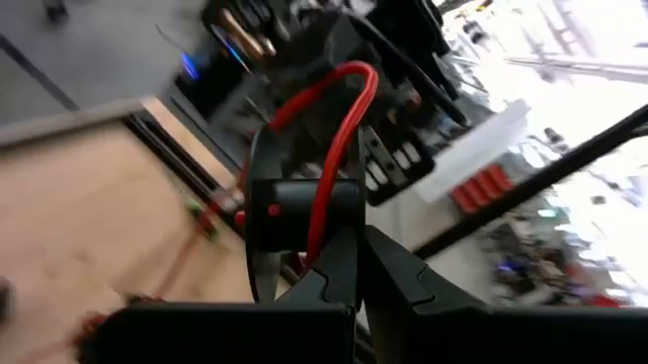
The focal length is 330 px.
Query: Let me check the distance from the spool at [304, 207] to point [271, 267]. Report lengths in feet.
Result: 0.1 feet.
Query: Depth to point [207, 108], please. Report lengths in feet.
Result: 8.6 feet.
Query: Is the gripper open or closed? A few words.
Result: Closed on an object
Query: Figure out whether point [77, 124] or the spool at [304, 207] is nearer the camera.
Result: The spool at [304, 207].
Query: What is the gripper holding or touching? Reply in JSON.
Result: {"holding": "black spool with red wire"}
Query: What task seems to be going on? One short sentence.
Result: A spool of red wire is being handled above a workbench.
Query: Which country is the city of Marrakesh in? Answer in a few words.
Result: Morocco
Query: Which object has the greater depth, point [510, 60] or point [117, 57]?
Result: Point [510, 60].
